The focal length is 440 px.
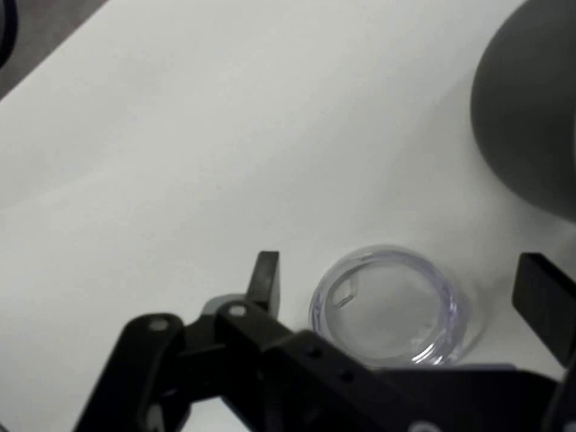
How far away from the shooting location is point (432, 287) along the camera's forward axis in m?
0.23

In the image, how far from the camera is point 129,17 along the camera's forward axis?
0.21m

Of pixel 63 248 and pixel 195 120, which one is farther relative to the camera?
pixel 63 248

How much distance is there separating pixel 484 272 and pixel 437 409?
0.539ft

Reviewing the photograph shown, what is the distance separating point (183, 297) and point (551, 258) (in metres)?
0.20

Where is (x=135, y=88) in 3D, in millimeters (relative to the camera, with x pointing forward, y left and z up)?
(216, 73, 61)

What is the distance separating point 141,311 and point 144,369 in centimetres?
16.7

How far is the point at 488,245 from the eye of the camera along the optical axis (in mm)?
220

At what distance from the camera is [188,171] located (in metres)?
0.23

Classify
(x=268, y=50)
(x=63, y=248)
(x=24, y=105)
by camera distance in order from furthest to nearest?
1. (x=63, y=248)
2. (x=24, y=105)
3. (x=268, y=50)

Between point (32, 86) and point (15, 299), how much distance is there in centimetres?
12.0

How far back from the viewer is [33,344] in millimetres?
265

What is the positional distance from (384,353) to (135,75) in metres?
0.19

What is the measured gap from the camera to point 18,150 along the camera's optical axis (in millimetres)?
232

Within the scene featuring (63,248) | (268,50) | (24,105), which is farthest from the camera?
(63,248)

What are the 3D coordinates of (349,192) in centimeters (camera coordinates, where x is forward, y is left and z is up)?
(21.9, -3.1, 1.2)

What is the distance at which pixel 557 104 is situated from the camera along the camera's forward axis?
10.5cm

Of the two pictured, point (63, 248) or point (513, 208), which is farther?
point (63, 248)

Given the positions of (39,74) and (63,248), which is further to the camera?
(63,248)

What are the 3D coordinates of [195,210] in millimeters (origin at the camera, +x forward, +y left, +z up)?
(230, 47, 3)

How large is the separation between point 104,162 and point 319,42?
122 mm

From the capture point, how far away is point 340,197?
0.22m

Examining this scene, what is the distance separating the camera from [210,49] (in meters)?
0.21
